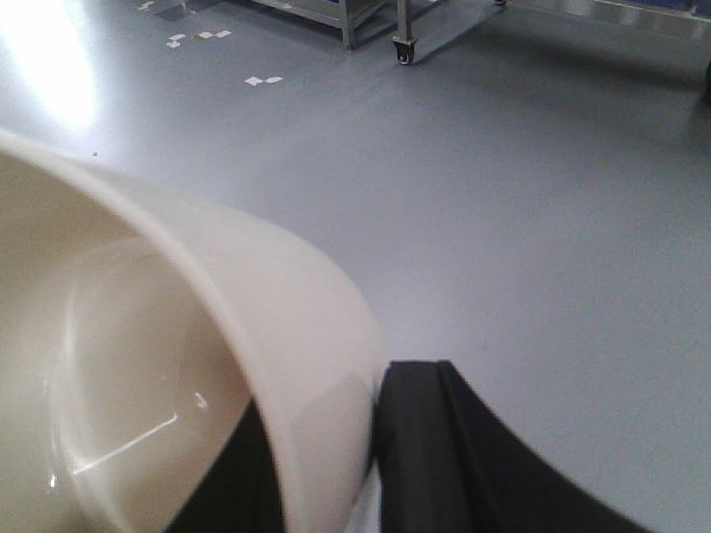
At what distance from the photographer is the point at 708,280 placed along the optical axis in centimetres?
131.7

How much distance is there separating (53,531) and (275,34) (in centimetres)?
249.1

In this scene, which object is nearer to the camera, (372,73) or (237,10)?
(372,73)

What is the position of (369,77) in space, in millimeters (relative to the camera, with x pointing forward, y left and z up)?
(2094, -52, 681)

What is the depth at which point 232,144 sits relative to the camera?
1.863m

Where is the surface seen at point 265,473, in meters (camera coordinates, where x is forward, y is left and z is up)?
(0.083, 0.012, -0.029)

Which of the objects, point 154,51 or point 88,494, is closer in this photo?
point 88,494

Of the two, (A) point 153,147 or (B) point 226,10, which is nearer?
(A) point 153,147

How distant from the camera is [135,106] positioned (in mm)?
2084

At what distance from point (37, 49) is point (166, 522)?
2872mm

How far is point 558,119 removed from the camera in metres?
1.801

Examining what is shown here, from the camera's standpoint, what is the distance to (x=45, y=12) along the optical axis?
2.802m

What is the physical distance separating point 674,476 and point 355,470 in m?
1.121

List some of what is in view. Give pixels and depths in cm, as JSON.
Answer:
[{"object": "white bin", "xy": [275, 301], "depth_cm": 11.1}]

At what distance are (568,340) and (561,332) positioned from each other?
0.077 feet

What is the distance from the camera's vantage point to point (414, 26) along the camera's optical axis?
2.332 m

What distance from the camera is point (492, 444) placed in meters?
0.089

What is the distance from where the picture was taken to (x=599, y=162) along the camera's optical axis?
163.8 cm
